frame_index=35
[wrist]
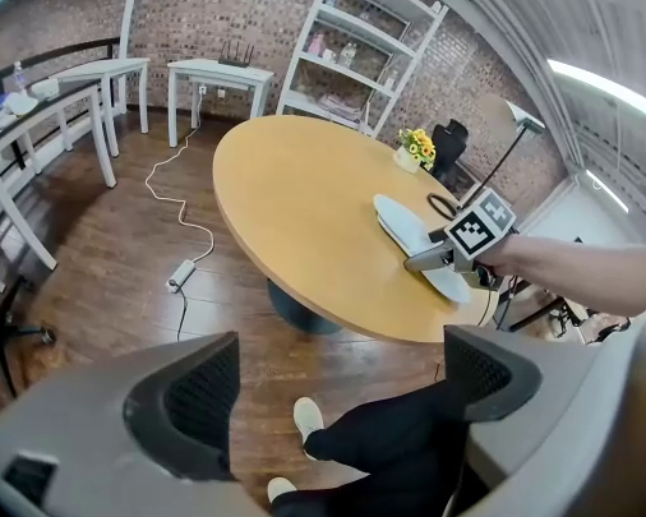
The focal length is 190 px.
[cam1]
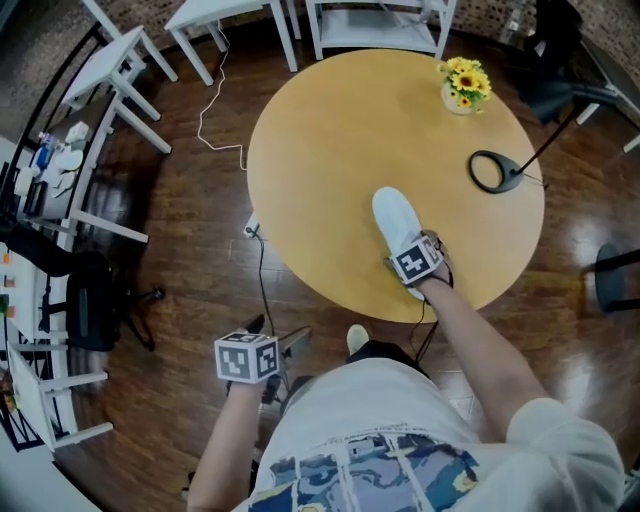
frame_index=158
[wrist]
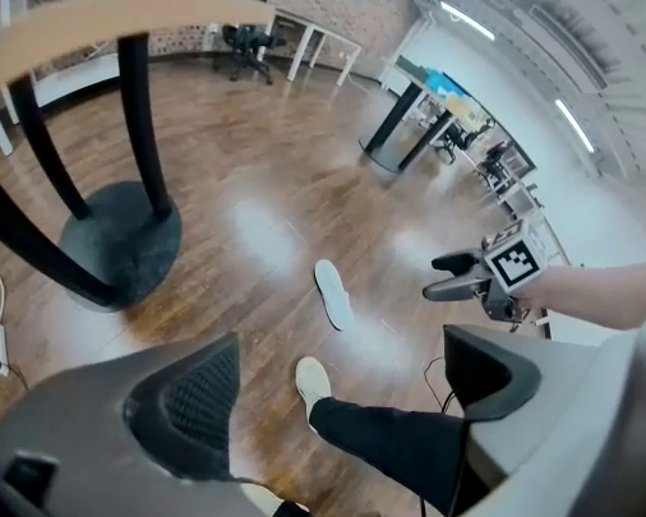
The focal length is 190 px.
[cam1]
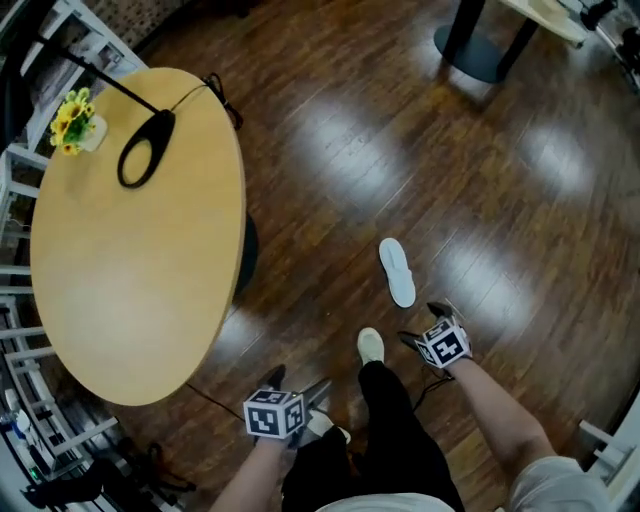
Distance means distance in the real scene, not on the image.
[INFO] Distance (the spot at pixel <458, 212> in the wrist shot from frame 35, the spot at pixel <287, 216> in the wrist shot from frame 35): 0.676 meters
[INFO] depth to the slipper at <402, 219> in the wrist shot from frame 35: 0.431 meters
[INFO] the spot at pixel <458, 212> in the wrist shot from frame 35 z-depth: 0.637 meters
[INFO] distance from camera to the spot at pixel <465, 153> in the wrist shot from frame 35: 2.393 meters
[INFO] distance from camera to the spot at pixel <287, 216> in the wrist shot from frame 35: 0.338 meters
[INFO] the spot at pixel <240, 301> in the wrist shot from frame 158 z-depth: 0.700 meters
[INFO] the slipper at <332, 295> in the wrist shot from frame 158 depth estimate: 0.849 meters
